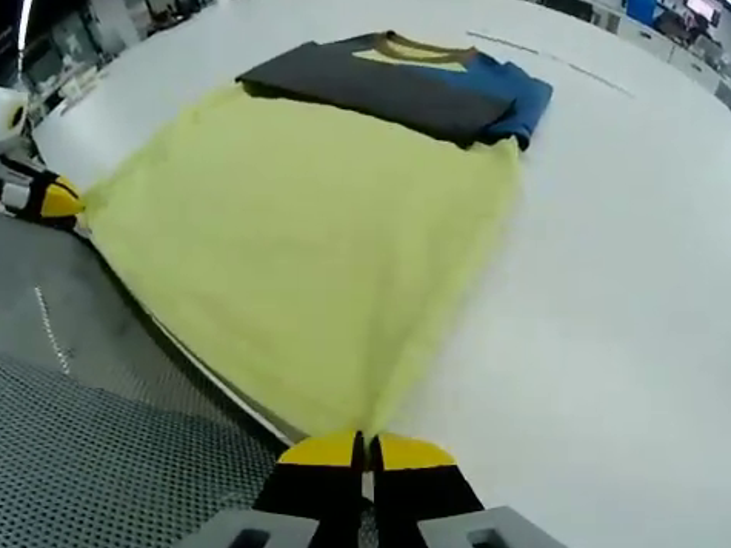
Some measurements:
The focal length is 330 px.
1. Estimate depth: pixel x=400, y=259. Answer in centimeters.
The camera is 18.0 cm from pixel x=400, y=259.
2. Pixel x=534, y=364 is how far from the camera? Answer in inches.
5.8 in, roughly.
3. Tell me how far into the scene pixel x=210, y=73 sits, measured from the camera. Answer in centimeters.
Around 41.5 cm.
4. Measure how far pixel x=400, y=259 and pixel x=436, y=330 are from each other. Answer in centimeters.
Roughly 4.6 cm.
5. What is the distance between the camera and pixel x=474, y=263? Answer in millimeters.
I'd say 175 mm.
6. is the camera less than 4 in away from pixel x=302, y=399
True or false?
false
